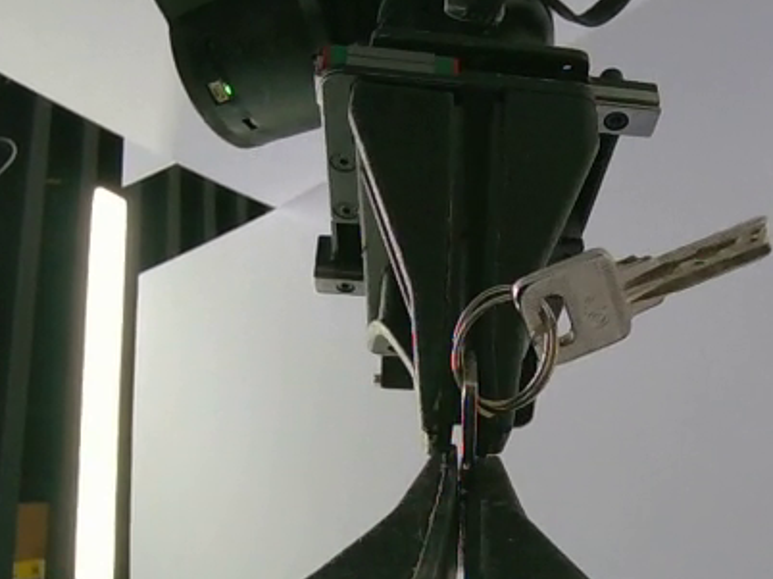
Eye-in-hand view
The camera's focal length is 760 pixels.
you're the gripper. is the small silver key less than 8 cm from your fingertips? (Y/N) Y
